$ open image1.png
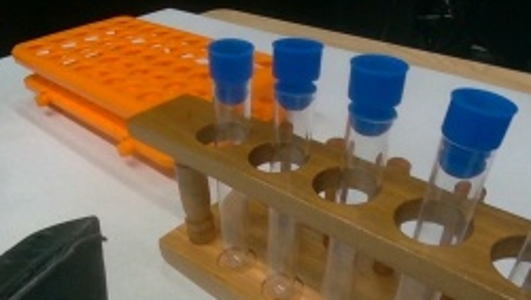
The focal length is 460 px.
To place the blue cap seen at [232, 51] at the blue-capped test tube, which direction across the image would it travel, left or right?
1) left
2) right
2
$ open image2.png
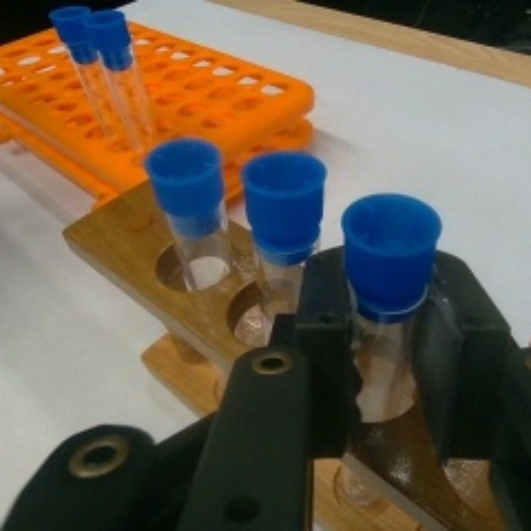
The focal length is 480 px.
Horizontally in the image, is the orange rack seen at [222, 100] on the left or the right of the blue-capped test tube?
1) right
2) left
1
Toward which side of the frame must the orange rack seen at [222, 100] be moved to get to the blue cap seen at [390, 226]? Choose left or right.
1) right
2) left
1
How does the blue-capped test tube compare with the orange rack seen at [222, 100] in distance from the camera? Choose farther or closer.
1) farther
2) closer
2
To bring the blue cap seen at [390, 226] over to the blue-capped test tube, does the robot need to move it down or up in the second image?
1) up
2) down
1
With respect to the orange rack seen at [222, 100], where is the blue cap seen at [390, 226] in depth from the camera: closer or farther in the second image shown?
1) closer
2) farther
1
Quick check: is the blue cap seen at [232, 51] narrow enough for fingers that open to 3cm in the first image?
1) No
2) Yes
2
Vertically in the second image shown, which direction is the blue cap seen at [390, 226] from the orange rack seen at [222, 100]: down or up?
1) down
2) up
1
